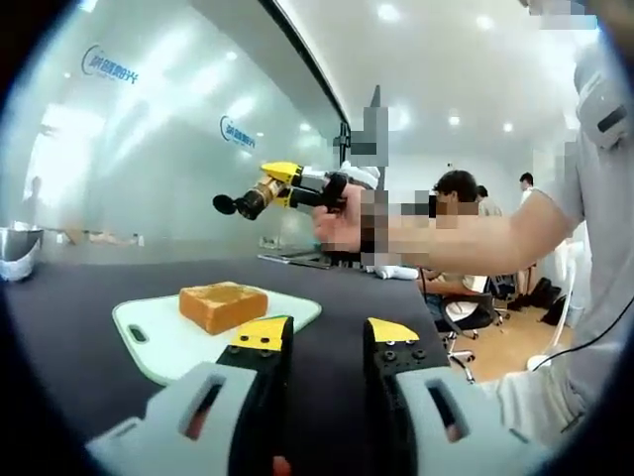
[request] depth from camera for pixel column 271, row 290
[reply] Approximately 0.40 m
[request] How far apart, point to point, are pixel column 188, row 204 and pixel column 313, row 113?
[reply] Approximately 1.27 m
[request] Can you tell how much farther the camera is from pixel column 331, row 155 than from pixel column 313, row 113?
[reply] Approximately 0.45 m
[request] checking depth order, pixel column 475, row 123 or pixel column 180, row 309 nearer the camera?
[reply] Pixel column 180, row 309
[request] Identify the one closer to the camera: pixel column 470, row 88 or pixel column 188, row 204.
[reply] Pixel column 188, row 204
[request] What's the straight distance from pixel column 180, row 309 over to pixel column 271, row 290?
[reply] Approximately 0.21 m
